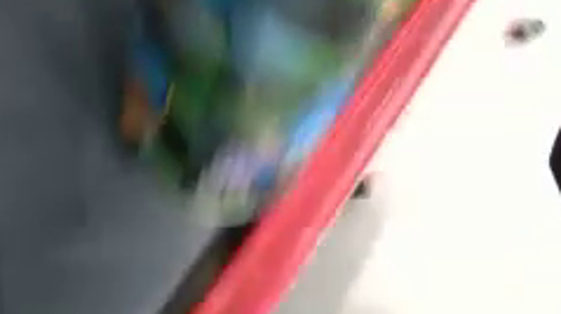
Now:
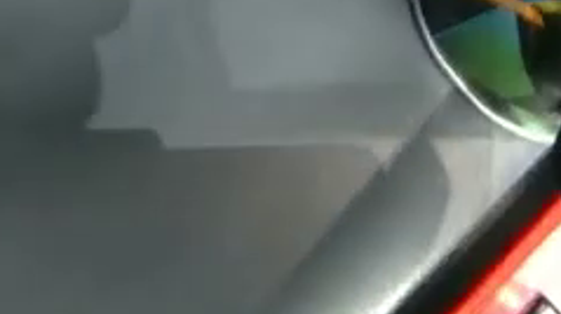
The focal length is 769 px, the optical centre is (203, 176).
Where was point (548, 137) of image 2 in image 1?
[222, 199]
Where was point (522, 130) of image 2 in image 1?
[206, 198]
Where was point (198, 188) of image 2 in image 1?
[13, 260]
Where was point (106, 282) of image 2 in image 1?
out of view
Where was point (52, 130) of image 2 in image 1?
out of view
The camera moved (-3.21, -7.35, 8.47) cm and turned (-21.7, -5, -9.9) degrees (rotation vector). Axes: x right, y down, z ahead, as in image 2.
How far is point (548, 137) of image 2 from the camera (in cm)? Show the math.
Match in image 1: (222, 199)
Lens distortion: small
With the camera's turn undone = (222, 199) rotated by (21.7, 5, 9.9) degrees = (315, -94)
Parallax in x = 315 - 548 = -233 px
Pixels from centre = 315 - 203 = 112 px
Depth = (focal length * move right - pixels from centre * move ahead) / parallax = (769 * (-3.21) - 112 * 8.47) / (-233) = (-2468.49 - 948.64) / (-233) = -3417.13 / (-233) = 14.7 cm
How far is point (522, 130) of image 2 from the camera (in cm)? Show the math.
Match in image 1: (206, 198)
Lens distortion: small
With the camera's turn undone = (206, 198) rotated by (21.7, 5, 9.9) degrees = (299, -98)
Parallax in y = -98 - 130 = -228 px
Pixels from centre = -98 - 176 = -274 px
Depth = (focal length * move down - pixels from centre * move ahead) / parallax = (769 * (-7.35) - (-274) * 8.47) / (-228) = (-5652.15 - (-2320.78)) / (-228) = -3331.37 / (-228) = 14.6 cm
